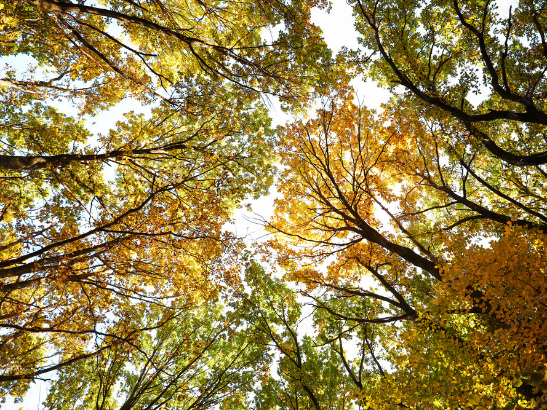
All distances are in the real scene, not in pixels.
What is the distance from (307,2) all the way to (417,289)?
8106mm

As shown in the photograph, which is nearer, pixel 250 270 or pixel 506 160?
pixel 506 160

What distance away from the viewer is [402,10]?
6860mm

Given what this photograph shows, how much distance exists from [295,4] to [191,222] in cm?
566

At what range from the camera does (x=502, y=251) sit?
13.5ft

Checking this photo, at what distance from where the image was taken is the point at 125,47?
3893mm

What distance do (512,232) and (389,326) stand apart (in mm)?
5682

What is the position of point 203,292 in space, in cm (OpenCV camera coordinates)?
(-174, 216, 646)

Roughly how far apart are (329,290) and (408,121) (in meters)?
5.13

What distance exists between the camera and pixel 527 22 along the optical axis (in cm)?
558

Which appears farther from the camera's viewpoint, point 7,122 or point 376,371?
point 376,371

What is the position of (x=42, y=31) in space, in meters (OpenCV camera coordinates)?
(-4.97, -3.73, 5.52)

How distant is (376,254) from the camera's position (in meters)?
6.60

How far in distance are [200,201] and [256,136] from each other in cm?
295

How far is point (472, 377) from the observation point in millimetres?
4095

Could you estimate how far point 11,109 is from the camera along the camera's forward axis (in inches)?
268

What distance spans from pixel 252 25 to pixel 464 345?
861 cm

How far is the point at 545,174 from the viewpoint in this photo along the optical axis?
690cm

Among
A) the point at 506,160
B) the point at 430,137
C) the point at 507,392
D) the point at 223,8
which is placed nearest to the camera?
the point at 507,392

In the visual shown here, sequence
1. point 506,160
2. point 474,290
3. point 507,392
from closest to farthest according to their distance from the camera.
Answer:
point 507,392, point 474,290, point 506,160

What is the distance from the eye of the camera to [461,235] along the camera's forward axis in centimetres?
639

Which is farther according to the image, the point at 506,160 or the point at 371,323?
the point at 371,323

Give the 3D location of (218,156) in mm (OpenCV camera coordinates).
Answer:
(-1493, -1299, 6969)
